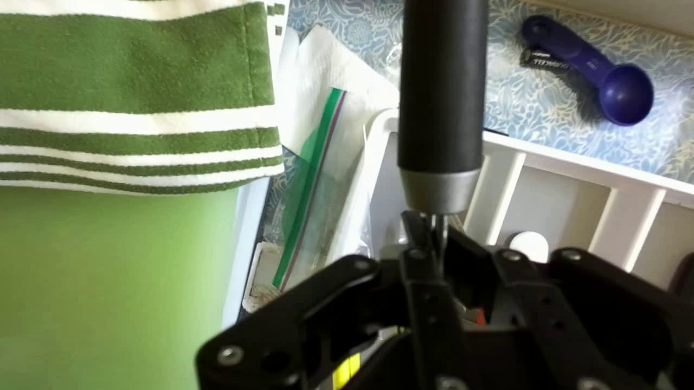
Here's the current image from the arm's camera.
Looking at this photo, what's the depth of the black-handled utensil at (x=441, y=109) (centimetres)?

13.2 centimetres.

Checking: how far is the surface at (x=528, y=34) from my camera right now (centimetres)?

30.2 centimetres.

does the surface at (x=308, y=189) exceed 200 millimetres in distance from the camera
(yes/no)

Yes.

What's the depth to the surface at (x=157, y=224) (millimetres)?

295 millimetres.

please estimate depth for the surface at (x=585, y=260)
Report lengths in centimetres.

12.1 centimetres.

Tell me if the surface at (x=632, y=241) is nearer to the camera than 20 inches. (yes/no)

Yes.

